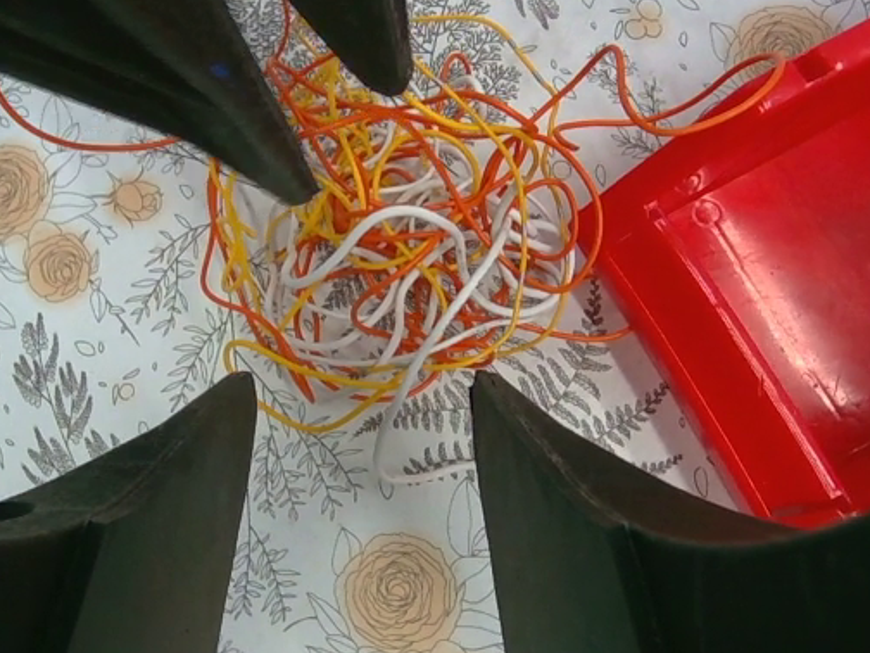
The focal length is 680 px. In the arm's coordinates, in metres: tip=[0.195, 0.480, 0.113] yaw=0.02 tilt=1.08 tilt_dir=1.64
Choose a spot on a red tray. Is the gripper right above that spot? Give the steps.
Red tray: pixel (760, 256)
Going straight down, the gripper lands at: (391, 411)
Gap right in the picture ≈ 0.128 m
Gap up in the picture ≈ 0.052 m
Picture right, in the arm's axes = (cos(yaw), sin(yaw)) = (cos(0.02), sin(0.02)) = (1.000, 0.020)
Picture up, in the arm's axes = (-sin(yaw), cos(yaw)) = (-0.020, 1.000)
Move = gap right · picture right + gap up · picture up = 0.128 · (1.000, 0.020) + 0.052 · (-0.020, 1.000) = (0.127, 0.055) m
Target = tip + move = (0.195, 0.480) + (0.127, 0.055) = (0.322, 0.535) m
Length of the move = √(0.127² + 0.055²) = 0.138 m
Lined up (within 0.02 m)? 0.138 ≥ 0.02, so no
